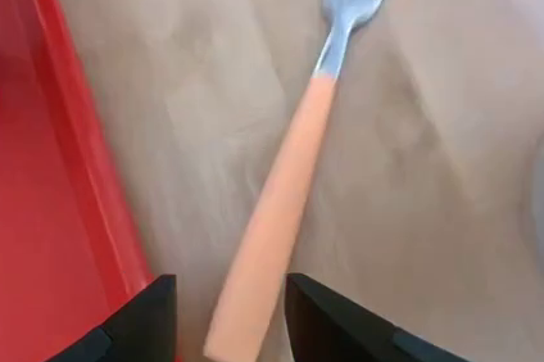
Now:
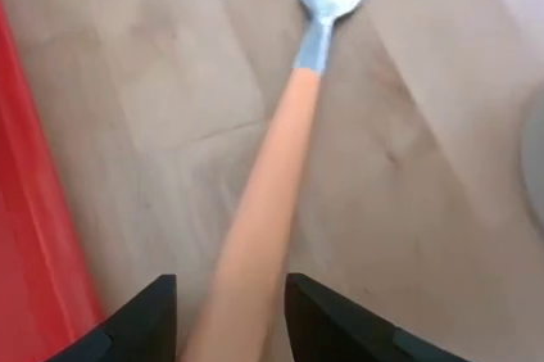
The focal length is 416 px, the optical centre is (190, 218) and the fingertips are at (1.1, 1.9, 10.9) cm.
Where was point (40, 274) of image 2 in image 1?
[106, 246]
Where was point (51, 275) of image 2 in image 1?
[115, 248]
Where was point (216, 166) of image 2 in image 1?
[243, 159]
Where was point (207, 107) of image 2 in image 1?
[237, 106]
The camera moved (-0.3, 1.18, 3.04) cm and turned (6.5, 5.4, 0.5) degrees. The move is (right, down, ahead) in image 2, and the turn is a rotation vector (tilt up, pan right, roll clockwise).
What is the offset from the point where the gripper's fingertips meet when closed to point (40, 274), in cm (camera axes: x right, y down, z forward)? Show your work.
In image 1: (106, 246)
Lens distortion: small
Corrected for the turn = (106, 246) rotated by (-6.5, -5.4, -0.5) degrees = (63, 296)
Shift in x = 63 − 40 = 23 px
Pixels from centre = 63 − 190 = -127 px
Depth = (focal length × move right − pixels from centre × move ahead) / shift = (416 × (-0.3) − (-127) × 3.04) / 23 = (-124.8 − (-386.08)) / 23 = 261.28 / 23 = 11.4 cm
Right of the camera = (x − centre x) × depth / focal length = (40 − 190) × 11.4 / 416 = -4.1 cm
Down from the camera = (y − centre y) × depth / focal length = (274 − 218) × 11.4 / 416 = 1.5 cm
From the fingertips = (right, down, depth) − fingertips = (-4.1, 1.5, 11.4) − (1.1, 1.9, 10.9) = (-5.2, -0.4, 0.5) cm
Between the fingers? no
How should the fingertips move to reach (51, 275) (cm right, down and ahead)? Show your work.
In image 1: (115, 248)
Lens distortion: small
Corrected for the turn = (115, 248) rotated by (-6.5, -5.4, -0.5) degrees = (73, 298)
Shift in y = 298 − 275 = 23 px
Pixels from centre = 298 − 218 = 80 px
Depth = (focal length × move down − pixels from centre × move ahead) / shift = (416 × 1.18 − 80 × 3.04) / 23 = (490.88 − 243.2) / 23 = 247.68 / 23 = 10.8 cm
Right of the camera = (x − centre x) × depth / focal length = (51 − 190) × 10.8 / 416 = -3.6 cm
Down from the camera = (y − centre y) × depth / focal length = (275 − 218) × 10.8 / 416 = 1.5 cm
From the fingertips = (right, down, depth) − fingertips = (-3.6, 1.5, 10.8) − (1.1, 1.9, 10.9) = (-4.7, -0.4, -0.1) cm
Between the fingers? maybe
